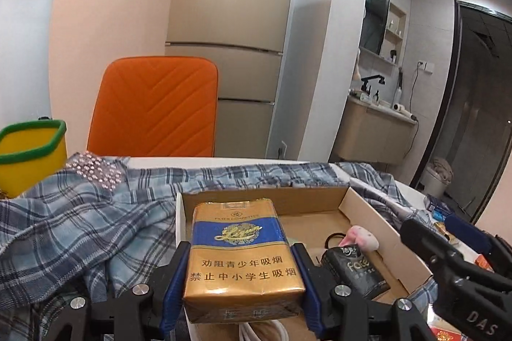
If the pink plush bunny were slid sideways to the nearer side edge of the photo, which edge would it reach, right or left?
right
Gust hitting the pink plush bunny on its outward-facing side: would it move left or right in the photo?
left
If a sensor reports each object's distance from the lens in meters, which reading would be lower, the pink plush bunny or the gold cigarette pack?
the gold cigarette pack
